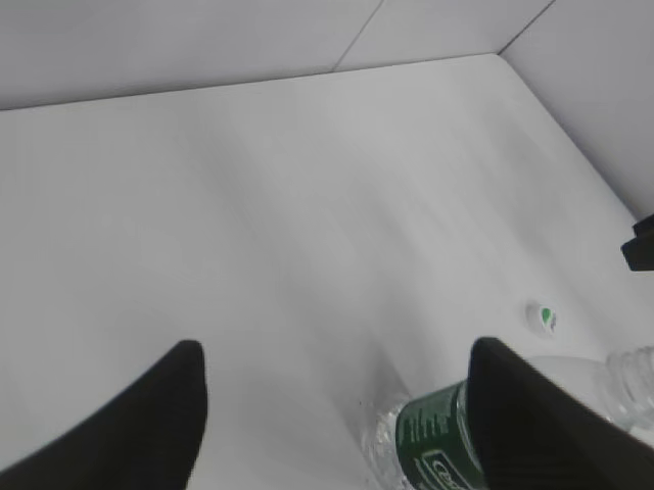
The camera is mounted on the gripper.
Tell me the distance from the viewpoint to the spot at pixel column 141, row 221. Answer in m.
around 0.311 metres

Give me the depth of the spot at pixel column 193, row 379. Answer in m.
around 0.108 metres

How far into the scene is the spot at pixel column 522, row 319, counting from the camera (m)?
around 0.472 metres

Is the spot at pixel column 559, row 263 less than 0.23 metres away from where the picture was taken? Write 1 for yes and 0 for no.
0

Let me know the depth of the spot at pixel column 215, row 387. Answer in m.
around 0.284 metres

